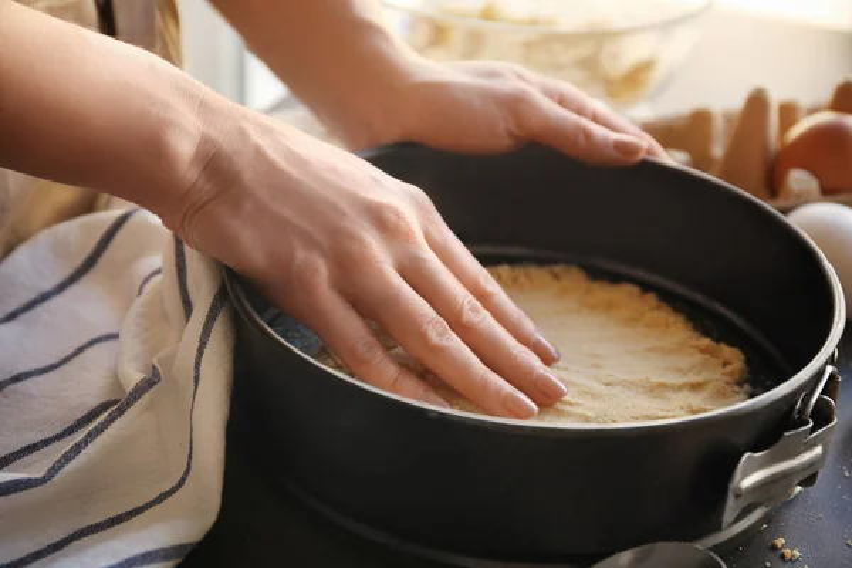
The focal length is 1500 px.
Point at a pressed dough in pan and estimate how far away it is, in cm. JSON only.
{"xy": [609, 351], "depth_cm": 66.5}
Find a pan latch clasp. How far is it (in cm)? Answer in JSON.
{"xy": [788, 453], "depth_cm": 53.7}
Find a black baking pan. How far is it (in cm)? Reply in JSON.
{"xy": [567, 460], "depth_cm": 50.7}
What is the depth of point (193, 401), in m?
0.567
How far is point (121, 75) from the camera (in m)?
0.541
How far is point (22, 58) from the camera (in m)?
0.518
